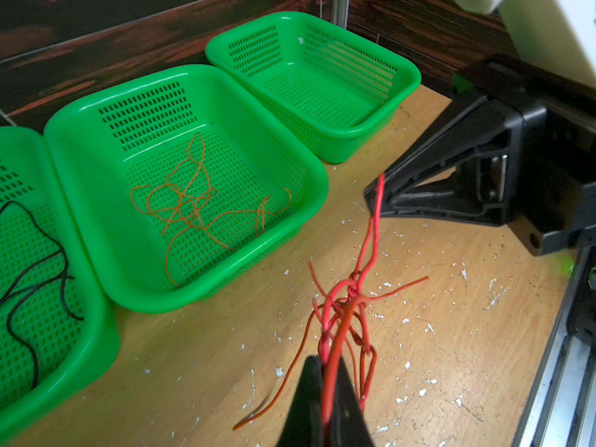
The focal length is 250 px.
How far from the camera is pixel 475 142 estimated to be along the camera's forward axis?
4.33 inches

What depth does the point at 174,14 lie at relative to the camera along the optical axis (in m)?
0.465

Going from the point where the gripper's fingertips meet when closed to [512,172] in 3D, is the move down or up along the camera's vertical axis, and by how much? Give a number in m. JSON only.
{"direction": "up", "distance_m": 0.076}

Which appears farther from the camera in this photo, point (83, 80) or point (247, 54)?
point (247, 54)

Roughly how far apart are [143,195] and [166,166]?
0.063m

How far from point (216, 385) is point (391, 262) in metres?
0.270

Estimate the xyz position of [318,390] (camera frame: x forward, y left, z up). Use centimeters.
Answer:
(7.3, -0.6, -4.6)

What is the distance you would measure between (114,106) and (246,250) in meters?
0.347

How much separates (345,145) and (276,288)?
235mm

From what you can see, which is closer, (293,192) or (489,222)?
(489,222)

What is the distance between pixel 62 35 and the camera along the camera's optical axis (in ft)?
1.297

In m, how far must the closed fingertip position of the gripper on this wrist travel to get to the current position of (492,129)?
0.122

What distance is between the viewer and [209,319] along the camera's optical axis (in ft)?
1.095

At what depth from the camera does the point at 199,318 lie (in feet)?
1.099

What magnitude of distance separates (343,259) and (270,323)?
0.429ft

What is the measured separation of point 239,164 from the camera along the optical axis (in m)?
0.466

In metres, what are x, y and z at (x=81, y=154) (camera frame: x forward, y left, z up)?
(0.390, 0.302, 0.090)

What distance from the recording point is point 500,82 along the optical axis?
11.8 cm

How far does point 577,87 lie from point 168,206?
1.503 feet

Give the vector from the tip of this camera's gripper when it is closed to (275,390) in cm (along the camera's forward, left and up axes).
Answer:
(19.6, 3.3, -12.7)

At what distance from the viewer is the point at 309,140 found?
0.417 meters

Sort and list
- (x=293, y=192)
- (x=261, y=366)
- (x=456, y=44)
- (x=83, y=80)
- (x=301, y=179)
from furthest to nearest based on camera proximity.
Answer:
(x=456, y=44), (x=83, y=80), (x=293, y=192), (x=301, y=179), (x=261, y=366)

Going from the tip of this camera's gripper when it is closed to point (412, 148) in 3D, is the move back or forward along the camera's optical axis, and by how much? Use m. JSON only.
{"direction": "forward", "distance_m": 0.044}

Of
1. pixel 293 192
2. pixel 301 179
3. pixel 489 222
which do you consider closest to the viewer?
pixel 489 222

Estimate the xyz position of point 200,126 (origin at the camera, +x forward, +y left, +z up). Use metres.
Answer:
(0.515, 0.186, 0.177)

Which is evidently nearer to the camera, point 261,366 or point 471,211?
point 471,211

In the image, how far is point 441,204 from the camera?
14.5 cm
